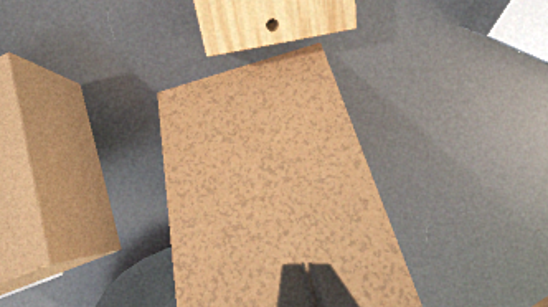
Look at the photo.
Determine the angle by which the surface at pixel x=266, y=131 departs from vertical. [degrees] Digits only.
35
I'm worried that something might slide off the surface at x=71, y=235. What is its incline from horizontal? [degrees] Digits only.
90
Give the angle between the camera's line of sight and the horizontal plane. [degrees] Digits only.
60
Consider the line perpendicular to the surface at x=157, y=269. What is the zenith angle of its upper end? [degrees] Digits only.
12
